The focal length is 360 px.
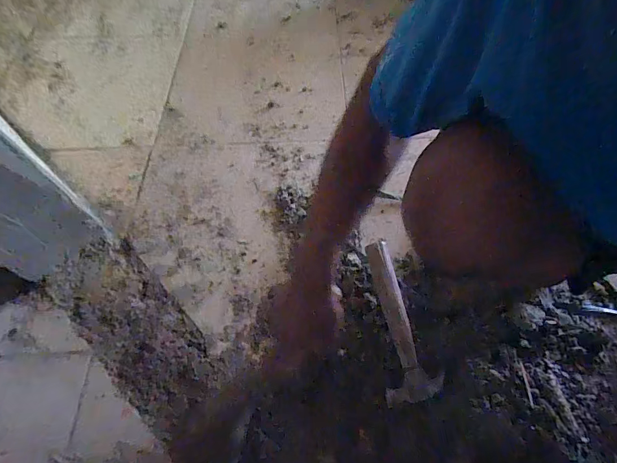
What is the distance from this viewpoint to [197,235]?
0.65m

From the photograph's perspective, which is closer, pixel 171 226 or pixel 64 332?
pixel 64 332

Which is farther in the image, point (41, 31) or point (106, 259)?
point (41, 31)

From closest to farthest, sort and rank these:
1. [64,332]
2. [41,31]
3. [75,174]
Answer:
[64,332], [75,174], [41,31]

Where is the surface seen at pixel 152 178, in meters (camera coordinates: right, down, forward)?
(-0.290, -0.099, 0.711)

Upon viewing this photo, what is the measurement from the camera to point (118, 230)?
2.136 feet

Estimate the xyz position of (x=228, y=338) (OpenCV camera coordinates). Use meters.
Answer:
(-0.115, 0.157, 0.547)

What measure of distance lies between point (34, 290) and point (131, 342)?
18.4 centimetres

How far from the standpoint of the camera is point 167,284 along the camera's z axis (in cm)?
59.8

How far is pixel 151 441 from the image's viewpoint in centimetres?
48.4

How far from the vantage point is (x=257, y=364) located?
0.52 m

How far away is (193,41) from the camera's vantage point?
891mm

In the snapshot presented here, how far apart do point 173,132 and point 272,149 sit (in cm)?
21.0

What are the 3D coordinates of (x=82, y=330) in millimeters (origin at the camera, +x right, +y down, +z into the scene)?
(-330, 146, 565)

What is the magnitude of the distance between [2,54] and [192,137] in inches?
20.79

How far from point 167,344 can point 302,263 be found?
0.753 ft

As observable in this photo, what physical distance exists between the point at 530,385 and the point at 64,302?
2.242ft

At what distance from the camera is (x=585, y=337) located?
0.49 m

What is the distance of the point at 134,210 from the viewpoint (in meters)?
0.68

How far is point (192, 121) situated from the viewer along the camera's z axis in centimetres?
78.8

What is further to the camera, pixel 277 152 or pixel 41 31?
pixel 41 31

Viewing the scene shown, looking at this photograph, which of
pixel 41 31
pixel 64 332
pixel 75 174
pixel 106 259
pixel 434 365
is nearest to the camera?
pixel 434 365

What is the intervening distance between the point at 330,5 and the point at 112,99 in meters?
0.62
